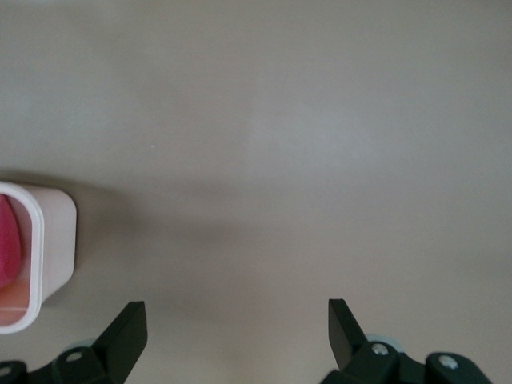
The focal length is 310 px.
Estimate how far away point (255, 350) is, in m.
0.62
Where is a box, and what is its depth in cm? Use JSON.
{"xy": [50, 240], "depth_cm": 48.4}
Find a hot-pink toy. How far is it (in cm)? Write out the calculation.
Position in the image: (6, 240)
Edges: (11, 206), (11, 283)
Size in the image = 283 − 206 = 77 px
Actual size ≈ 13.8 cm
Distance from the camera = focal length × actual size / size in the image = 310 × 13.8 / 77 = 55.6 cm
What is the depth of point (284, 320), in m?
0.61
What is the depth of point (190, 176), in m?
0.58
